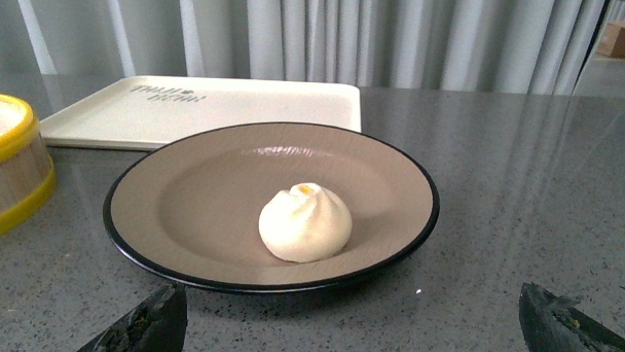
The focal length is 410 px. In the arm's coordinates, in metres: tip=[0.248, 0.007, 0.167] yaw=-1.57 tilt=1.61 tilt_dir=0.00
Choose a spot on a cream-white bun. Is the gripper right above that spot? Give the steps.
Cream-white bun: at (305, 222)
Going straight down, the gripper lands: below the image
Error right in the image: about -0.012 m
Error up in the image: about 0.127 m
Image right, in the arm's axes = (cos(yaw), sin(yaw)) = (cos(-1.57), sin(-1.57)) = (0.001, -1.000)
Image up, in the arm's axes = (-sin(yaw), cos(yaw)) = (1.000, 0.001)
Move = error right * image right + error up * image up = -0.012 * (0.001, -1.000) + 0.127 * (1.000, 0.001) = (0.127, 0.012) m
New position = tip + move = (0.248, 0.007) + (0.127, 0.012) = (0.375, 0.019) m
Length of the move = sqrt(0.127^2 + 0.012^2) = 0.128 m
Lined up (within 0.02 m)? 0.128 >= 0.02, so no
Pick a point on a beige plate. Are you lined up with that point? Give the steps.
Beige plate: at (187, 192)
Going straight down, the gripper lands: below the image
Error right in the image: about -0.106 m
Error up in the image: about 0.208 m
Image right, in the arm's axes = (cos(yaw), sin(yaw)) = (cos(-1.57), sin(-1.57)) = (0.001, -1.000)
Image up, in the arm's axes = (-sin(yaw), cos(yaw)) = (1.000, 0.001)
Move = error right * image right + error up * image up = -0.106 * (0.001, -1.000) + 0.208 * (1.000, 0.001) = (0.208, 0.106) m
New position = tip + move = (0.248, 0.007) + (0.208, 0.106) = (0.456, 0.113) m
Length of the move = sqrt(0.208^2 + 0.106^2) = 0.233 m
Lined up (within 0.02 m)? 0.233 >= 0.02, so no
